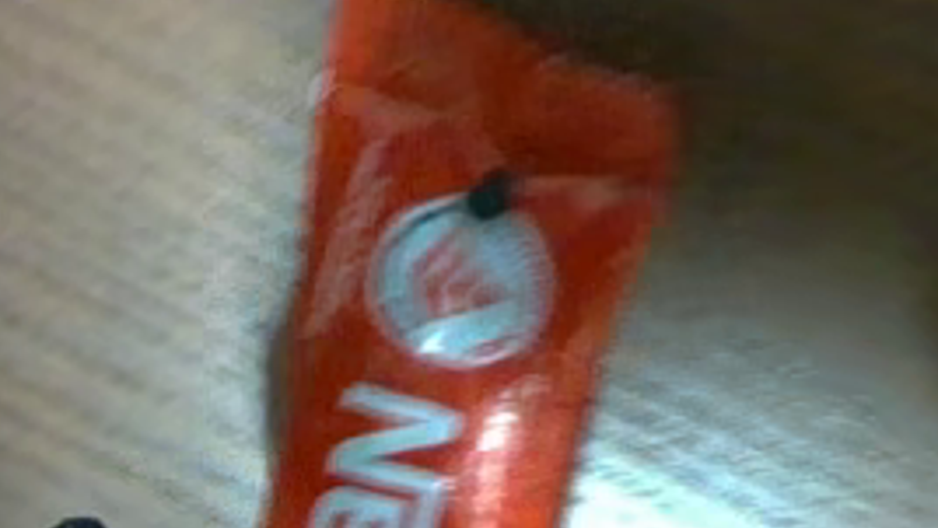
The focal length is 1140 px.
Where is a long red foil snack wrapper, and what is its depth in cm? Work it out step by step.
Position in the image: (491, 145)
Edges: (287, 388), (571, 447)
Apparent size = √((571 - 287)² + (447 - 388)²) = 290 px
True size ≈ 2.6 cm
Distance = focal length · true size / apparent size = 1140 · 2.6 / 290 = 10.2 cm
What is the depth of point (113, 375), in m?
0.113
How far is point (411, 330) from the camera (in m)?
0.097
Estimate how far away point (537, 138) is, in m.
0.095
